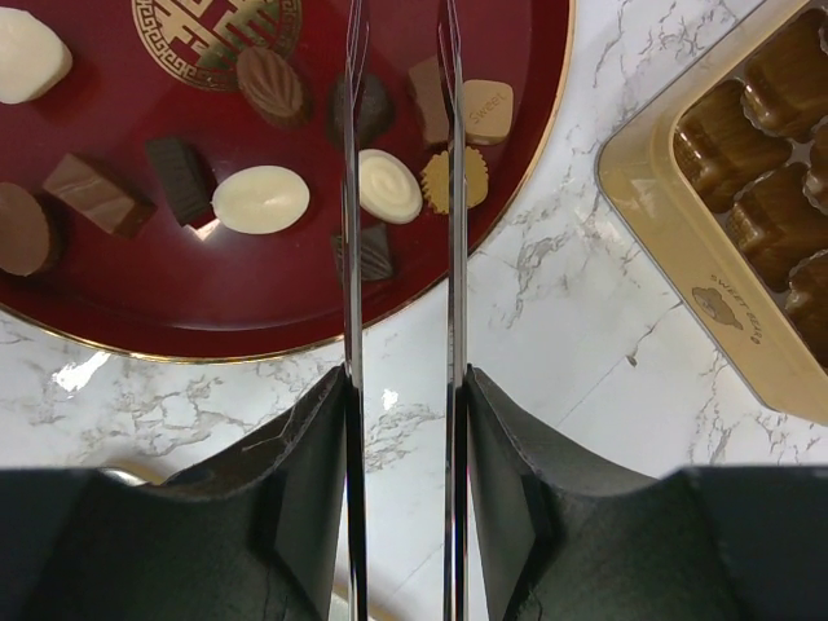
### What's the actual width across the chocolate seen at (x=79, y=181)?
Something like 0.8 inches.

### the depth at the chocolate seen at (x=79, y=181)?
It's roughly 8.0 inches from the lens.

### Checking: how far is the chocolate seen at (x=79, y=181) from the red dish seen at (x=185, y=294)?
About 2.4 inches, straight-line.

